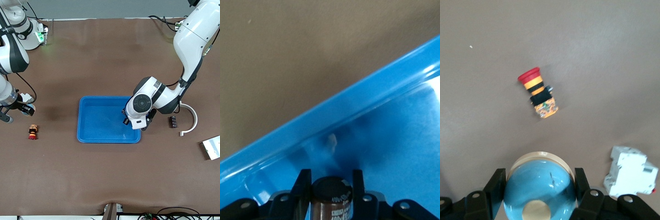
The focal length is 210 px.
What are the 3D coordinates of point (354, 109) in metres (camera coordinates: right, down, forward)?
(0.013, 0.000, 0.113)

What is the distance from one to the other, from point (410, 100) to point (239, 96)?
0.401 feet

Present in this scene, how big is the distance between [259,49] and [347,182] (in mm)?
110

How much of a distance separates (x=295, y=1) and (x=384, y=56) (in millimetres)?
66

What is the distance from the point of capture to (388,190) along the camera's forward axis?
0.506ft

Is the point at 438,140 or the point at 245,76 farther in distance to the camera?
the point at 245,76

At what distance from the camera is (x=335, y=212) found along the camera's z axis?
0.430ft

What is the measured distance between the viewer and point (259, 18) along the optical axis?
0.142 m

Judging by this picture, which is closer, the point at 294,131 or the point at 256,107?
the point at 294,131

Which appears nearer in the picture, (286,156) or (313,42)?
(313,42)

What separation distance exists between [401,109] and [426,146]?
0.101 ft

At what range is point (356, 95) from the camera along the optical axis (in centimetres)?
11.0

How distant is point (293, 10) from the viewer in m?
0.136

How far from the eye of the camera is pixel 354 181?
0.141m

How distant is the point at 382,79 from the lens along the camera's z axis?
10.5cm

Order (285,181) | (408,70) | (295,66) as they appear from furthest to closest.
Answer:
(285,181) > (295,66) > (408,70)

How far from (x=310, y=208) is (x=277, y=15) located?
0.126 meters

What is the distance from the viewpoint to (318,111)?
0.118 meters

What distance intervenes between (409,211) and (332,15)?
0.118 metres

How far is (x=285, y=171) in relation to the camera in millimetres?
168

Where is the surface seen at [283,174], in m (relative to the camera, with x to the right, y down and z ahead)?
(-0.036, 0.050, 0.169)

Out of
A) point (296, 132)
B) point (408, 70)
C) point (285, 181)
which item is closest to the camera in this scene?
point (408, 70)

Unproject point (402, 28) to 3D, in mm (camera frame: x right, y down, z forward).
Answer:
(43, -49, 125)
